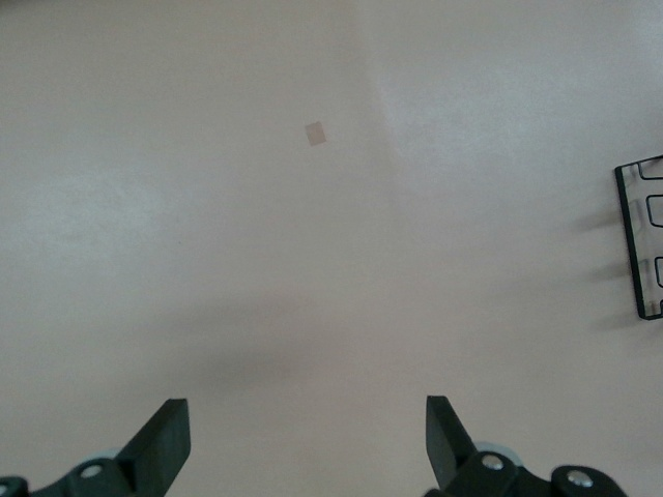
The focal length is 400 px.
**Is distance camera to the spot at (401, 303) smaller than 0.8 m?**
yes

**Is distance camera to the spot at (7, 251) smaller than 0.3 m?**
no

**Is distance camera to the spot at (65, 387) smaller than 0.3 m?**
no

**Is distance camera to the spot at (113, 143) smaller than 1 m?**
yes

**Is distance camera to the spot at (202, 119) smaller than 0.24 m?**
no

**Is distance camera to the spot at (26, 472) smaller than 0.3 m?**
no

